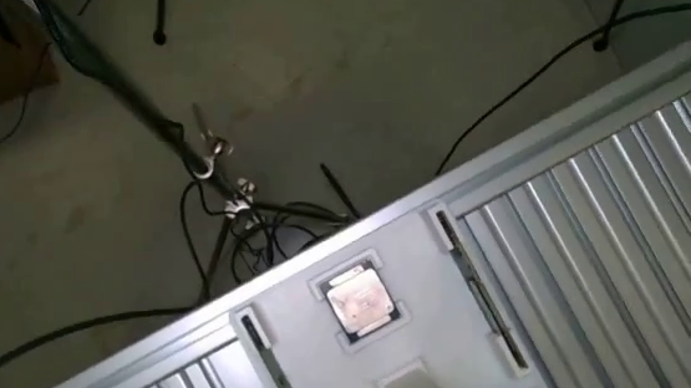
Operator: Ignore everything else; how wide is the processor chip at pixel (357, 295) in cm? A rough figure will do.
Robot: about 4 cm
